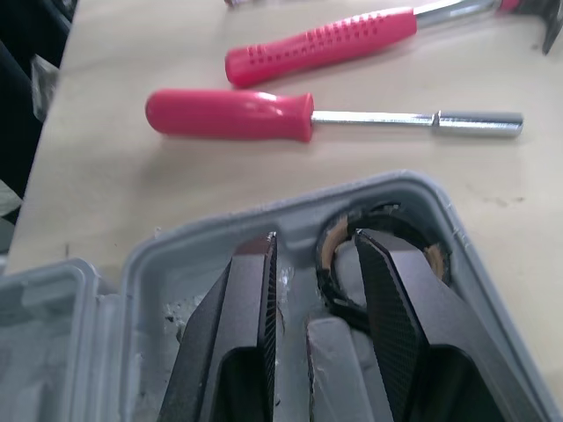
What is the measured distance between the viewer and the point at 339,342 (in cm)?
11.1

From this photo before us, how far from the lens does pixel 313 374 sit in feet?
0.349

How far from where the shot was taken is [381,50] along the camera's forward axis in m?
0.205

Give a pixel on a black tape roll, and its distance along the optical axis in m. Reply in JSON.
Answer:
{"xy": [328, 283], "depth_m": 0.121}

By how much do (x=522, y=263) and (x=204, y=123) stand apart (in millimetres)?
151

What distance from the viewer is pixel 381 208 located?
130mm

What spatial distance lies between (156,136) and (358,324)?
0.161 meters

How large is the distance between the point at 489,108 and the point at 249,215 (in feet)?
0.421

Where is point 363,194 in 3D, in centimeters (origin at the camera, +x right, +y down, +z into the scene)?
(3.1, -0.6, 13.1)

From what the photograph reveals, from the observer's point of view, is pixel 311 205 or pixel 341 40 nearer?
pixel 311 205

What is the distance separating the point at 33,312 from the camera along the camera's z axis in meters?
0.145

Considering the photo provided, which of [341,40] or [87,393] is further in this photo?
[341,40]

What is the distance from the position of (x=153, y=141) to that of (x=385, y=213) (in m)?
0.146

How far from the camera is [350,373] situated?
0.106m

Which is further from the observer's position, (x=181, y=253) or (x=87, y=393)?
(x=181, y=253)

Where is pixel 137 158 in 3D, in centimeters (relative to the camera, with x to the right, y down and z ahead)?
(-8.5, -3.1, 20.2)

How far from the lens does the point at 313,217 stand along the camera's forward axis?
0.133 metres

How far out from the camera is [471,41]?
0.192 metres
